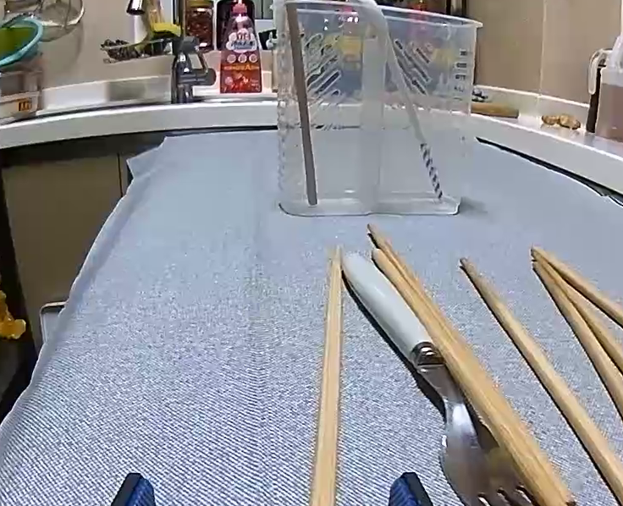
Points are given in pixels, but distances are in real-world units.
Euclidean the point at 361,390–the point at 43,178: 81.0 cm.
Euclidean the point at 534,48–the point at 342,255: 96.7 cm.
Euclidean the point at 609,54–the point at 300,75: 84.9 cm.
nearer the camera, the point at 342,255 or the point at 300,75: The point at 342,255.
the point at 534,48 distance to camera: 99.9 cm.
